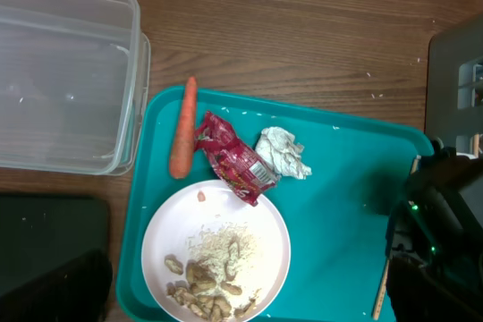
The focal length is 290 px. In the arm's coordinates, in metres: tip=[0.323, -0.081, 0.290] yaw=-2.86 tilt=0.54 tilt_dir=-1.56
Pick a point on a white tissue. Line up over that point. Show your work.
White tissue: pixel (278, 151)
Spot straight below the gripper: (213, 201)
Error right in the image ~ 0.079 m
Error up in the image ~ 0.064 m
Image right, in the arm's axes = (cos(yaw), sin(yaw)) = (cos(-2.86), sin(-2.86)) = (-0.961, -0.278)
Image up, in the arm's axes = (-sin(yaw), cos(yaw)) = (0.278, -0.961)
Move = error right * image right + error up * image up = 0.079 * (-0.961, -0.278) + 0.064 * (0.278, -0.961) = (-0.058, -0.083) m
Goal = tip + move = (0.323, -0.081) + (-0.058, -0.083) = (0.265, -0.164) m
Distance to move = sqrt((-0.058)**2 + (-0.083)**2) = 0.101 m
Lined up before the move (within 0.02 m)? 0.101 >= 0.02, so no
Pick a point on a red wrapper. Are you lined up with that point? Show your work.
Red wrapper: pixel (241, 168)
Spot straight below the gripper: (213, 201)
Error right in the image ~ 0.034 m
Error up in the image ~ 0.042 m
Image right, in the arm's axes = (cos(yaw), sin(yaw)) = (cos(-2.86), sin(-2.86)) = (-0.961, -0.278)
Image up, in the arm's axes = (-sin(yaw), cos(yaw)) = (0.278, -0.961)
Move = error right * image right + error up * image up = 0.034 * (-0.961, -0.278) + 0.042 * (0.278, -0.961) = (-0.021, -0.050) m
Goal = tip + move = (0.323, -0.081) + (-0.021, -0.050) = (0.302, -0.131) m
Distance to move = sqrt((-0.021)**2 + (-0.050)**2) = 0.054 m
Lined up (within 0.02 m)? 0.054 >= 0.02, so no
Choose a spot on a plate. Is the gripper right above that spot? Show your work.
Plate: pixel (187, 216)
Spot straight below the gripper: (213, 201)
Error right in the image ~ -0.033 m
Error up in the image ~ -0.020 m
Image right, in the arm's axes = (cos(yaw), sin(yaw)) = (cos(-2.86), sin(-2.86)) = (-0.961, -0.278)
Image up, in the arm's axes = (-sin(yaw), cos(yaw)) = (0.278, -0.961)
Move = error right * image right + error up * image up = -0.033 * (-0.961, -0.278) + (-0.020) * (0.278, -0.961) = (0.026, 0.028) m
Goal = tip + move = (0.323, -0.081) + (0.026, 0.028) = (0.349, -0.053) m
Distance to move = sqrt(0.026**2 + 0.028**2) = 0.038 m
Lined up (within 0.02 m)? 0.038 >= 0.02, so no
